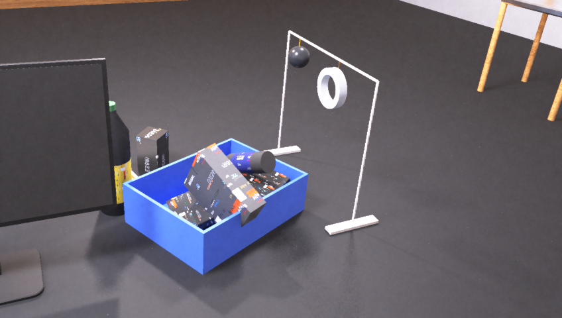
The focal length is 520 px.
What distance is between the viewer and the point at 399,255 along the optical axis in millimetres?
1361

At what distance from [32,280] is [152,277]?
0.849 feet

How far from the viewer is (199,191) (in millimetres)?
1354

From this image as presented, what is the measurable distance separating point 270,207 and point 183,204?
23.6 cm

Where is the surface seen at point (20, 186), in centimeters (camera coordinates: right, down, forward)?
(-53.9, 5.7, 107.7)

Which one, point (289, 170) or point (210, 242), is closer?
point (210, 242)

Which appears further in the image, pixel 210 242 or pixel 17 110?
pixel 210 242

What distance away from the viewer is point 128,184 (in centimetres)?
133.2

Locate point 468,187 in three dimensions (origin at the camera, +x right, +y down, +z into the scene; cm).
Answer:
(61.6, 9.5, 171.0)

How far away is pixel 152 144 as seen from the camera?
1577 mm

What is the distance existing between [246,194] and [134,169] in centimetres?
53.0

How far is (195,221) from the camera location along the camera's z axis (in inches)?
53.20

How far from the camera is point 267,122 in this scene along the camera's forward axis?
6.686 ft

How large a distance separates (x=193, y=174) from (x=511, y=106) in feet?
5.65

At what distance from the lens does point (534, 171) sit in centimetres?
185.7

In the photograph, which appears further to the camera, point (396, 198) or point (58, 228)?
point (396, 198)

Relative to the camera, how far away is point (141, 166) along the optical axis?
5.337ft

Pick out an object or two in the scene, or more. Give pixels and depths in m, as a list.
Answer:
- box (152,149): 1.585 m
- ball (299,57): 1.554 m
